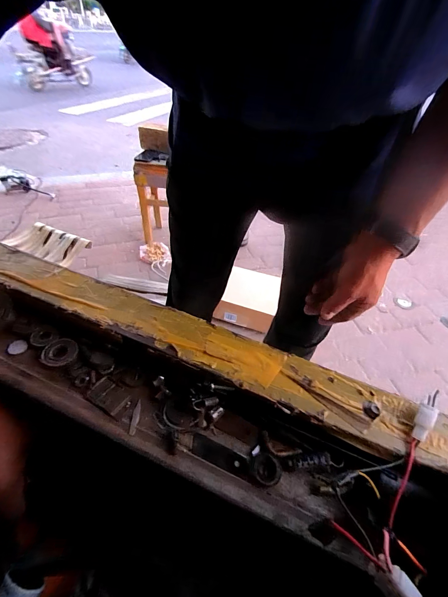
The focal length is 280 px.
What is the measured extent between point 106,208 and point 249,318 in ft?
4.032

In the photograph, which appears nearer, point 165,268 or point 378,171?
point 378,171

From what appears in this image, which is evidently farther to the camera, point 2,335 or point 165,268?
point 165,268

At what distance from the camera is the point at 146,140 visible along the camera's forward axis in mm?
1312

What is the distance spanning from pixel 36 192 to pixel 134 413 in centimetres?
204.3

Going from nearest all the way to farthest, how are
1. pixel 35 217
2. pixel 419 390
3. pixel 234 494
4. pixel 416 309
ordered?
pixel 234 494, pixel 419 390, pixel 416 309, pixel 35 217

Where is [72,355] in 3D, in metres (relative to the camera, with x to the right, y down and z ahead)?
(-0.160, 0.060, 0.299)

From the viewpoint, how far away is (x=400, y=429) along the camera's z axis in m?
0.243

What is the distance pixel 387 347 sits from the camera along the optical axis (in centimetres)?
113.3

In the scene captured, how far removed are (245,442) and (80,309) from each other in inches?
8.52

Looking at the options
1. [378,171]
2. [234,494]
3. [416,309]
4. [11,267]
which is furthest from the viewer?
[416,309]

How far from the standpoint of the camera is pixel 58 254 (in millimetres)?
1075

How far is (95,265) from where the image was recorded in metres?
1.375

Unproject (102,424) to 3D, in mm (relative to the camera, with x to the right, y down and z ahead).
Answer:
(-112, 117, 262)

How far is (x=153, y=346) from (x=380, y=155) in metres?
0.382

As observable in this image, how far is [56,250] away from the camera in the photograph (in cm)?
108.3

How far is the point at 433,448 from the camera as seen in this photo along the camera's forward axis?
0.234 meters

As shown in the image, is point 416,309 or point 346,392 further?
point 416,309

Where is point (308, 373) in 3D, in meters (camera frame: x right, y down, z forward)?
(0.081, 0.072, 0.272)

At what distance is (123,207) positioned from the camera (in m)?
1.829

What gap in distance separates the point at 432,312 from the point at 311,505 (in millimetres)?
1350

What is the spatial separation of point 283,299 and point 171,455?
0.425 m

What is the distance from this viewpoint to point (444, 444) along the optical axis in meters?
0.239
